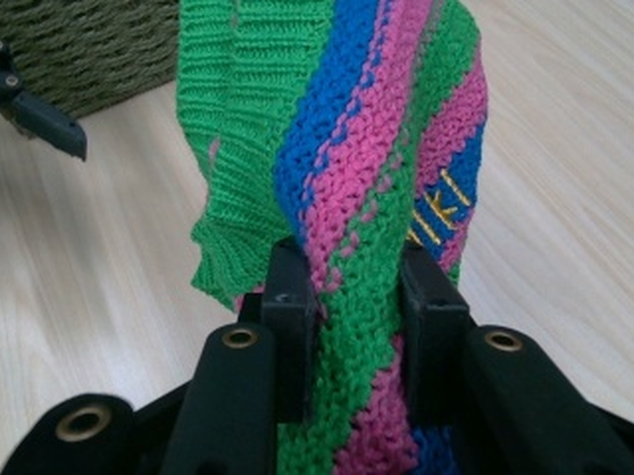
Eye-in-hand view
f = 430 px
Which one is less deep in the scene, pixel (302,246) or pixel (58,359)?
Pixel (302,246), by the look of it.
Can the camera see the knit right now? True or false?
True
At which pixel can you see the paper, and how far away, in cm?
I can't tell, because I don't see any paper.
